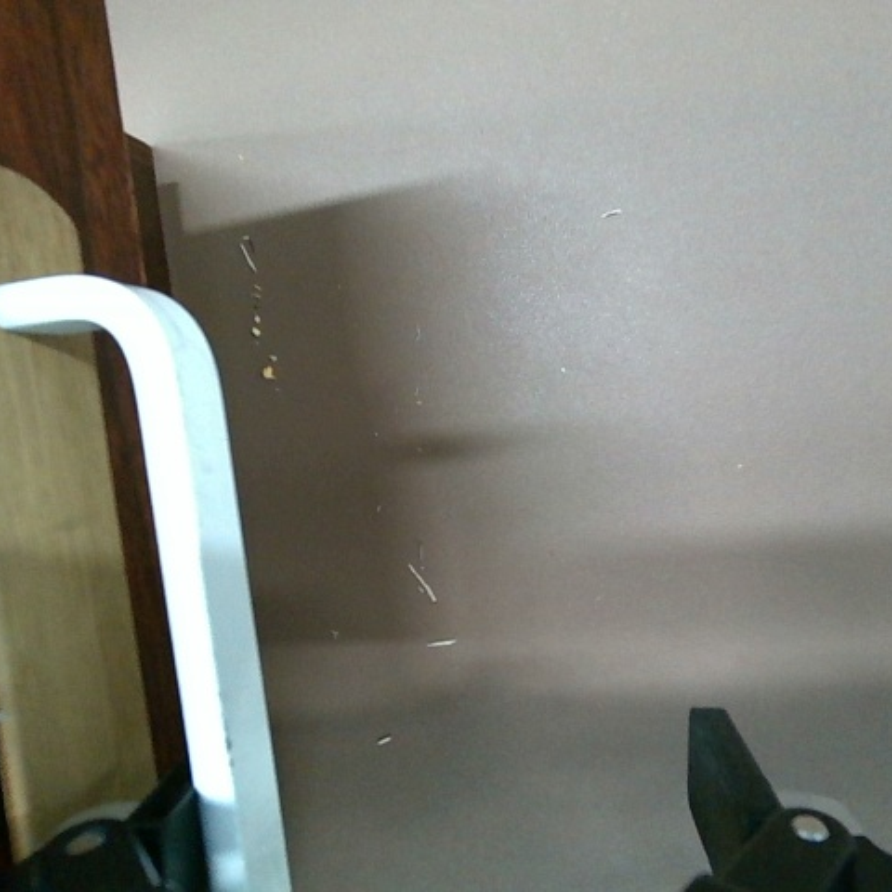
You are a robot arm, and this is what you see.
Estimate the left/right move needed to align the gripper with the white handle. Roughly is fine.
=> 5 cm left
My camera shows the white handle; should I move up or down in this frame to point straight at it?
=> up
